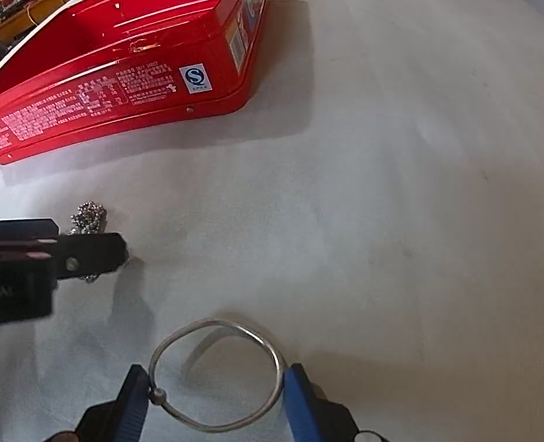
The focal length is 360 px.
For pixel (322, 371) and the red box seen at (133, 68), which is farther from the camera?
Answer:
The red box seen at (133, 68).
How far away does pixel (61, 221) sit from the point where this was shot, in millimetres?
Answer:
About 195 mm.
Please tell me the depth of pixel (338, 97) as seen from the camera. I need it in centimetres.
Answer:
About 21.3 cm.
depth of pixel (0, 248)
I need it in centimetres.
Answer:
About 9.1 cm.
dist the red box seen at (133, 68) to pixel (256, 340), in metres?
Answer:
About 0.171 m.
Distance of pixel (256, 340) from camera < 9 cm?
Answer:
Nope.
